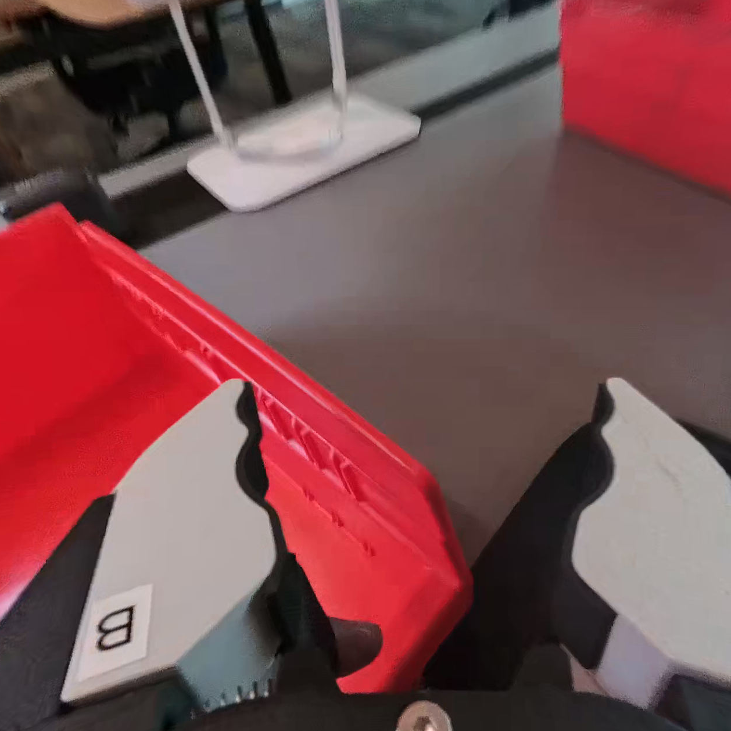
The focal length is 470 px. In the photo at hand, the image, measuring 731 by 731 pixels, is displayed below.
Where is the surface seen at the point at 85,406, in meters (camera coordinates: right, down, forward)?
(-0.175, 0.030, 0.328)

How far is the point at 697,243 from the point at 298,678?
381 millimetres

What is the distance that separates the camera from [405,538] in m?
0.17

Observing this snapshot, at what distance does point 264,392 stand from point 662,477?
149 mm

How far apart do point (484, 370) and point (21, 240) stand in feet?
0.86

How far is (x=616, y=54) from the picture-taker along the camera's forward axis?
1.247 feet

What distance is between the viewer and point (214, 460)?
9.6 cm

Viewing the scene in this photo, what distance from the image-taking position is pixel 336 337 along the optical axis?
33.0cm

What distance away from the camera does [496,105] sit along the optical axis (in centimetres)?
54.0

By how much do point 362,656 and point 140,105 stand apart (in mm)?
1755

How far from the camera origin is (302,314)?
1.161ft

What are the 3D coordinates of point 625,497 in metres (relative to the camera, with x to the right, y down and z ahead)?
(0.047, 0.024, 0.076)

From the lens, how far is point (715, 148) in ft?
1.10

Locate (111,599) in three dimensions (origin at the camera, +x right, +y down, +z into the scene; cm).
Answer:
(-3.5, 3.4, 7.0)

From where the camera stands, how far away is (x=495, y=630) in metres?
0.17

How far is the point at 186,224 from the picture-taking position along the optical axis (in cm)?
48.1

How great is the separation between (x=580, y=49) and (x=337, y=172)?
24.3cm
